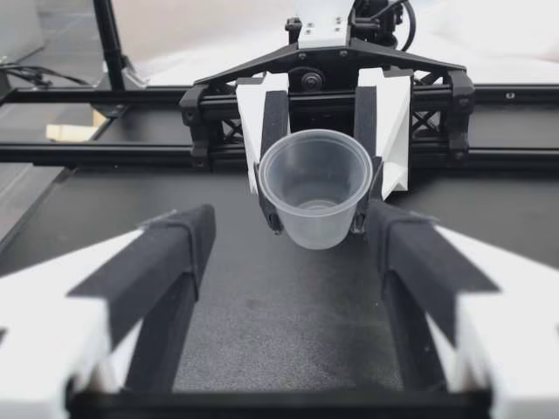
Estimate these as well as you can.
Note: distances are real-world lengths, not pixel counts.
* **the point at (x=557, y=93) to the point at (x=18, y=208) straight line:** 662 millimeters.
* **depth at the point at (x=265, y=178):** 216 millimeters.
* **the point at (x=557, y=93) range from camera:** 716 millimeters.
